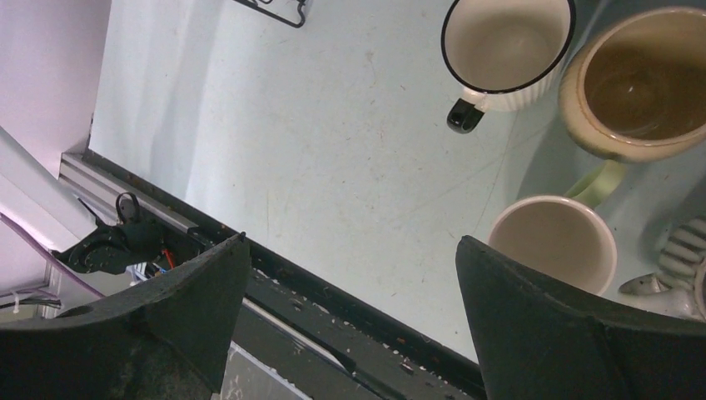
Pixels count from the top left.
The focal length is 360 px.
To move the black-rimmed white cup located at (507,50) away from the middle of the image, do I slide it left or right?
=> right
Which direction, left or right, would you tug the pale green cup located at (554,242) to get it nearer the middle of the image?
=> left
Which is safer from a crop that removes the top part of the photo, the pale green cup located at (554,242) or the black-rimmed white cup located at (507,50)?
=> the pale green cup
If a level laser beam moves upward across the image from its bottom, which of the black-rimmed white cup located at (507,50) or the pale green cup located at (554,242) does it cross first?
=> the pale green cup
